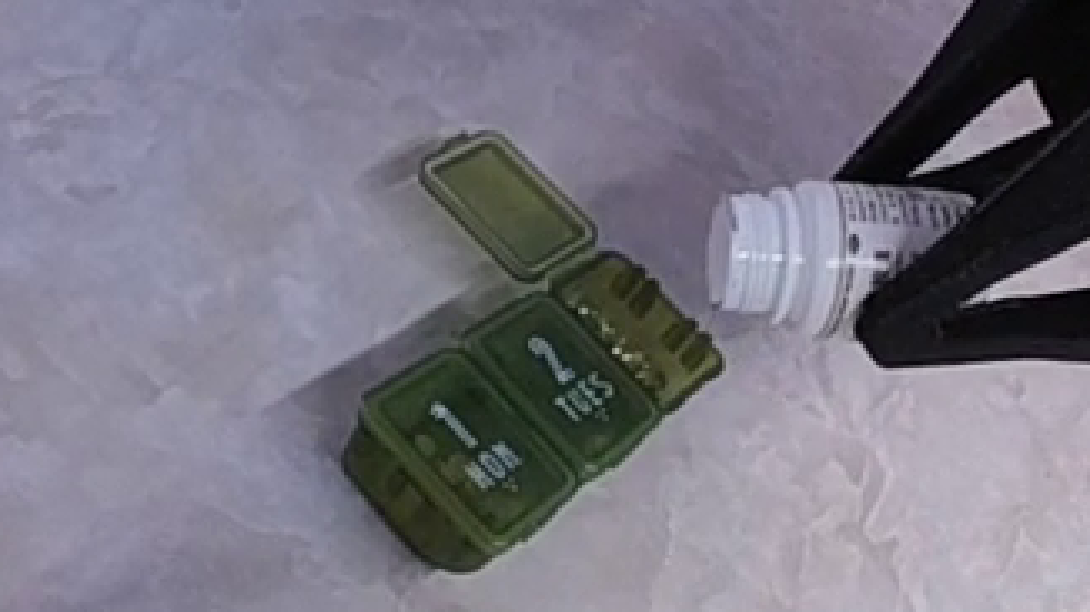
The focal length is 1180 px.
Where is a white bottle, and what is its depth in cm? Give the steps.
Pixel: (800, 255)
Edge pixels: (840, 182), (840, 332)
Apparent size = 332 - 182 = 150 px
Actual size ≈ 3.1 cm
Depth = focal length × actual size / apparent size = 1180 × 3.1 / 150 = 24.4 cm
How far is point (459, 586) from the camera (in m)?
0.230
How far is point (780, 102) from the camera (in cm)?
38.3
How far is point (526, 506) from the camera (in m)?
0.218
